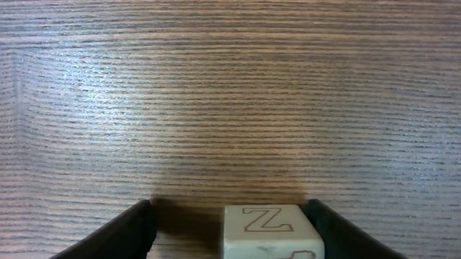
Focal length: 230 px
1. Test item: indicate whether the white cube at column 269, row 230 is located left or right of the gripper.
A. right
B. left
A
